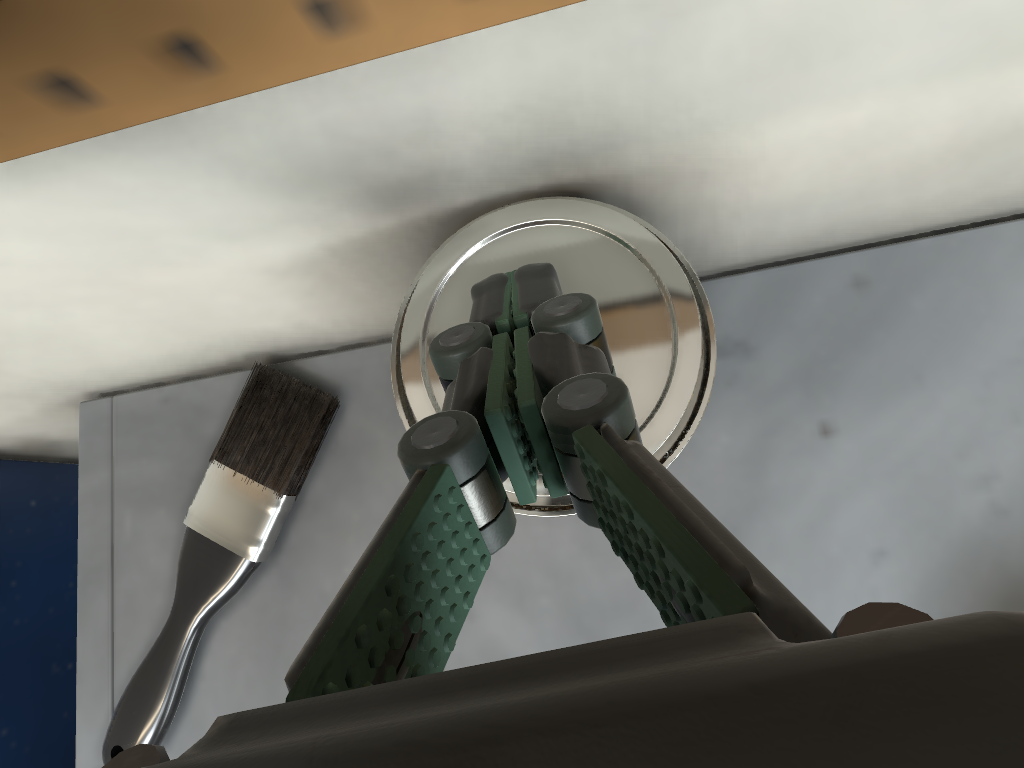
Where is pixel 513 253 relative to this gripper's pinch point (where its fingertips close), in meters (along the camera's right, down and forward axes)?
(-0.003, -0.030, 0.041)

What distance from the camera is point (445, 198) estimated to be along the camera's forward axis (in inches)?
8.34

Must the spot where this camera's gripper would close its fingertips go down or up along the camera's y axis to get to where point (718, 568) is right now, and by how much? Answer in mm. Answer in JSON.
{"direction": "down", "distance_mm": 35}

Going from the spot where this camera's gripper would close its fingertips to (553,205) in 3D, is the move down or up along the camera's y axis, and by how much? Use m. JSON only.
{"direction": "up", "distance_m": 0.046}

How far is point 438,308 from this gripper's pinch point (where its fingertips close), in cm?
5.4

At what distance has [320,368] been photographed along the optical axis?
350 mm

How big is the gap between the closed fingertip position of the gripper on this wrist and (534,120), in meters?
0.061

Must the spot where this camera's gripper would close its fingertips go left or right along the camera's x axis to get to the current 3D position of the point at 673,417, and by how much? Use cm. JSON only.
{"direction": "right", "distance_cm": 4.6}

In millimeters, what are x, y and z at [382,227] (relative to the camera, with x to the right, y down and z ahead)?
(-47, -57, 226)

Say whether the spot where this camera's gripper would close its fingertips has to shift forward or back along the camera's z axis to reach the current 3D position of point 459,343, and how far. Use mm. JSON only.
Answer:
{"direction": "back", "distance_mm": 25}

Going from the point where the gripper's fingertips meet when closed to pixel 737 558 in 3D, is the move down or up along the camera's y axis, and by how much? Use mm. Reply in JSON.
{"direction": "down", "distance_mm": 34}

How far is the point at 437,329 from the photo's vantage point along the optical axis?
21.2cm

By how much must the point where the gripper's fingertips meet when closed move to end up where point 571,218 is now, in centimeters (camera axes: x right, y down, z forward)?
(1.6, -4.1, 3.7)

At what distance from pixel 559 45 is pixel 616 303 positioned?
0.079 m

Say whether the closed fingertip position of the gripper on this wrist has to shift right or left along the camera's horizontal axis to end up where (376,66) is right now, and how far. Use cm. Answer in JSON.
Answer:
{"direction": "left", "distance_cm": 3.5}

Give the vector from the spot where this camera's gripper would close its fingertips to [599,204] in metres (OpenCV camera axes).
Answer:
(0.026, -0.047, 0.040)

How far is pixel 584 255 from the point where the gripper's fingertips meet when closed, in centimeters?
5.1

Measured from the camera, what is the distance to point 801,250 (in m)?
0.306

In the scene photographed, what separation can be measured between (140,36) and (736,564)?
12.0 centimetres

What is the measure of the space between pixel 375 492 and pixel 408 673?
0.808 ft
